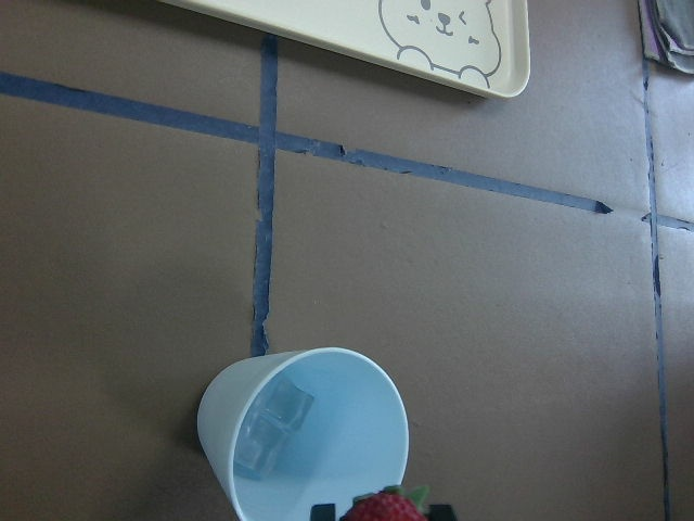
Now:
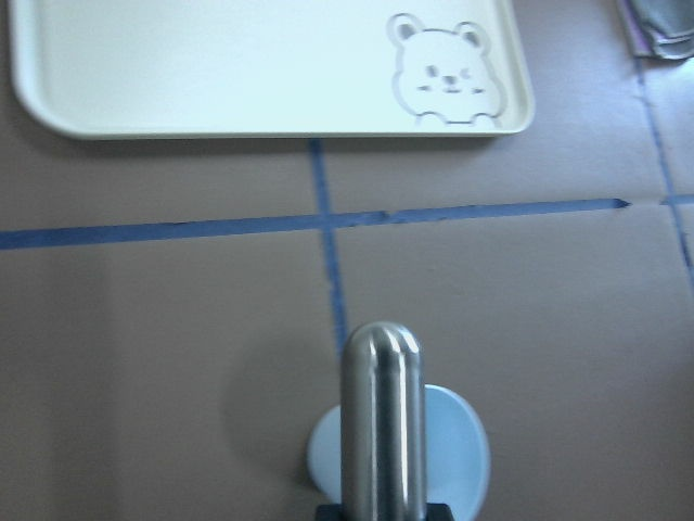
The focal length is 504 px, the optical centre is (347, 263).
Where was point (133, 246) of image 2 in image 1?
[3, 102]
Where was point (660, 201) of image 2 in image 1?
[642, 216]
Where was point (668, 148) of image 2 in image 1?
[659, 162]
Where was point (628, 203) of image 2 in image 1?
[609, 210]
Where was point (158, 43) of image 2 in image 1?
out of view
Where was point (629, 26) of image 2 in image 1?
[645, 25]
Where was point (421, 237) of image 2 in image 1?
[378, 186]
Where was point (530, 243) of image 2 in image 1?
[499, 224]
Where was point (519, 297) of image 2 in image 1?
[476, 281]
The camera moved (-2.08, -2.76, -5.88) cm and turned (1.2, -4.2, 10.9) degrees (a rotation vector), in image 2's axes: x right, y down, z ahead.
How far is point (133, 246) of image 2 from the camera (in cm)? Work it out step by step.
Match in image 1: (3, 102)
Lens distortion: small
With the camera's turn undone = (3, 102) rotated by (-1.2, 4.2, -10.9) degrees = (34, 182)
Parallax in x = 34 − 133 = -99 px
Pixels from centre = 34 − 347 = -313 px
Depth = (focal length × move right − pixels from centre × move ahead) / parallax = (504 × (-2.08) − (-313) × (-5.88)) / (-99) = (-1048.32 − 1840.44) / (-99) = -2888.76 / (-99) = 29.2 cm
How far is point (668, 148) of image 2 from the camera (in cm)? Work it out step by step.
Match in image 1: (659, 162)
Lens distortion: small
With the camera's turn undone = (659, 162) rotated by (-1.2, 4.2, -10.9) degrees = (685, 105)
Parallax in y = 105 − 148 = -43 px
Pixels from centre = 105 − 263 = -158 px
Depth = (focal length × move down − pixels from centre × move ahead) / parallax = (504 × (-2.76) − (-158) × (-5.88)) / (-43) = (-1391.04 − 929.04) / (-43) = -2320.08 / (-43) = 54.0 cm
